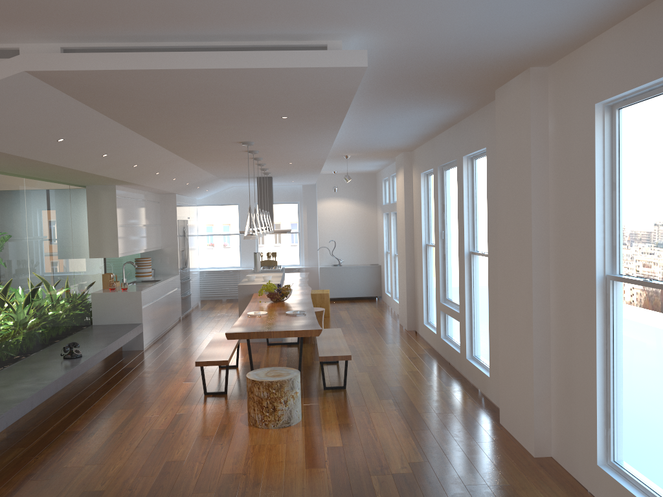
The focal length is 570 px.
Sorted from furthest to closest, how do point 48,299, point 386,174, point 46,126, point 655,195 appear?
point 386,174, point 48,299, point 46,126, point 655,195

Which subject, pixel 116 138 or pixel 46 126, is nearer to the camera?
pixel 46 126

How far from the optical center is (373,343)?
7911 millimetres

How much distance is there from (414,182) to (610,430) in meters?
5.51

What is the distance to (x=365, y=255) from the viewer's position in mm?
12594

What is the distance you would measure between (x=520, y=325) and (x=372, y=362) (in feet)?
9.49

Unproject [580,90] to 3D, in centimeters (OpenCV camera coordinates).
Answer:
(151, -96, 348)

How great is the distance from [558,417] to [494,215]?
6.08 feet

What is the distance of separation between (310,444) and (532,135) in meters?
2.78

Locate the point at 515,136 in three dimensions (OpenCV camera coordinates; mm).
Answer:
(1345, -823, 4206)

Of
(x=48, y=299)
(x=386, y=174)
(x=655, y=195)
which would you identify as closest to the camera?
(x=655, y=195)

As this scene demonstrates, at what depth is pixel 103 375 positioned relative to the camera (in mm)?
6584

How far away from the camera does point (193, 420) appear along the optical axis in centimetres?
500

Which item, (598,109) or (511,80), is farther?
(511,80)

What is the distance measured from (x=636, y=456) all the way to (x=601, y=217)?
134cm

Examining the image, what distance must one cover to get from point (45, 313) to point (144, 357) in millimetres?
1443

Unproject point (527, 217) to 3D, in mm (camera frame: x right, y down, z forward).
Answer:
(1374, -216, 4029)

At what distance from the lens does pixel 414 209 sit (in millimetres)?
8524

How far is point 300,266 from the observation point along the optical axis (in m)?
13.1

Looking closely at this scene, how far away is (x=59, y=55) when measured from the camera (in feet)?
9.84

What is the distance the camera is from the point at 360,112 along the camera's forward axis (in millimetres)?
5360

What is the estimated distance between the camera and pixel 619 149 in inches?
129
